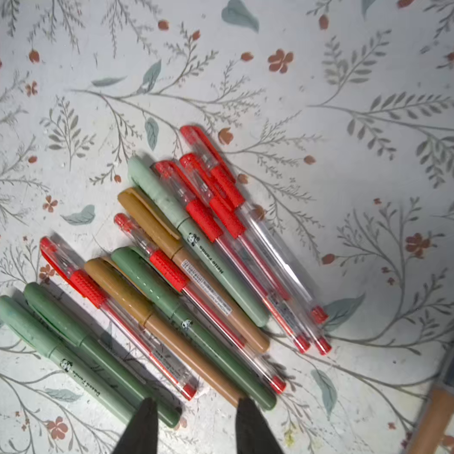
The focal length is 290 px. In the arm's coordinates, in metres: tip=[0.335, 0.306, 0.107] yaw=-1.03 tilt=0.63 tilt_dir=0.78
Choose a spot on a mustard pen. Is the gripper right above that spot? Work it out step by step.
Mustard pen: pixel (426, 423)
Spot straight below the gripper: (226, 360)
Gap right in the image: about 0.110 m
Gap up in the image: about -0.027 m
Image right, in the arm's axes = (cos(yaw), sin(yaw)) = (cos(-1.03), sin(-1.03)) = (0.515, -0.857)
Image up, in the arm's axes = (-sin(yaw), cos(yaw)) = (0.857, 0.515)
Move = gap right * image right + gap up * image up = 0.110 * (0.515, -0.857) + (-0.027) * (0.857, 0.515) = (0.034, -0.108) m
Goal = tip + move = (0.335, 0.306) + (0.034, -0.108) = (0.369, 0.198) m
Length of the move = sqrt(0.034^2 + (-0.108)^2) = 0.113 m
Lined up (within 0.02 m)? 0.113 >= 0.02, so no
